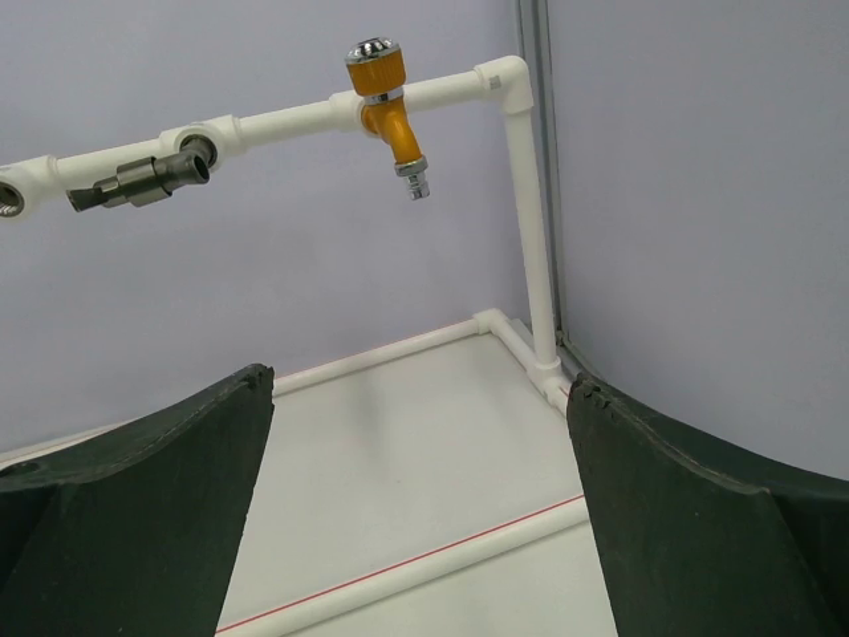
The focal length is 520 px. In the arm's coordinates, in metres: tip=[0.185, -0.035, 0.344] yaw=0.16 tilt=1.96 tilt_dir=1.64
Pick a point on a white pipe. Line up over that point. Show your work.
White pipe: pixel (422, 569)
Going straight down, the gripper lands: below the picture
Offset right in the picture ≈ -0.069 m
Offset up in the picture ≈ 0.182 m
Picture right, in the arm's axes = (cos(yaw), sin(yaw)) = (cos(0.16), sin(0.16)) = (0.987, 0.159)
Picture up, in the arm's axes = (-sin(yaw), cos(yaw)) = (-0.159, 0.987)
Move = offset right × picture right + offset up × picture up = -0.069 × (0.987, 0.159) + 0.182 × (-0.159, 0.987) = (-0.097, 0.169) m
New position = tip + move = (0.185, -0.035) + (-0.097, 0.169) = (0.088, 0.134) m
Length of the move = √((-0.097)² + 0.169²) = 0.195 m
Lined up before moving (within 0.02 m)? 0.195 ≥ 0.02, so no
